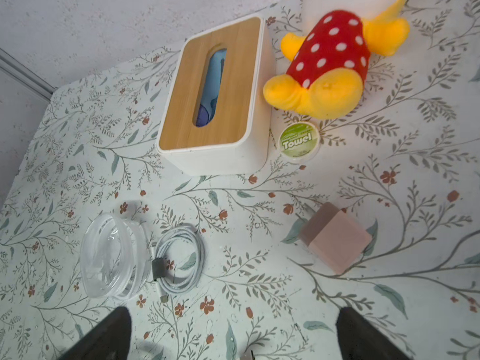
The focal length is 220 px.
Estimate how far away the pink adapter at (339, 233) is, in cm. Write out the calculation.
True size ≈ 4.3 cm
Opposite edges: (317, 257), (353, 218)
Size in pixels = sqrt((353 - 317)^2 + (257 - 218)^2) = 53 px
Depth = focal length * true size / size in pixels = 220 * 4.3 / 53 = 17.8 cm
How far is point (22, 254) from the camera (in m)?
0.41
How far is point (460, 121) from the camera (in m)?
0.20
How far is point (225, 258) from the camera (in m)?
0.25
